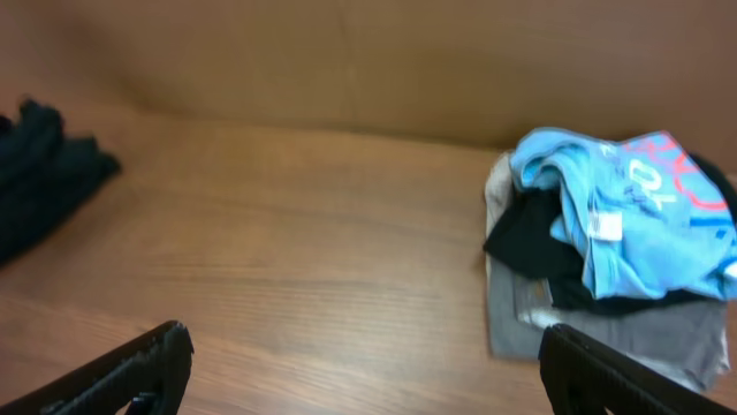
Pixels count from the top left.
1. How much more forward travel do the fingers need to be level with the black garment at x=541, y=248? Use millimetres.
~297 millimeters
2. How far is it, along the gripper's heading, from the fingertips to the light blue T-shirt at x=628, y=197? Use millimetres.
~286 millimeters
3. Do we move right or left to line up with the black garment at x=541, y=248?
right
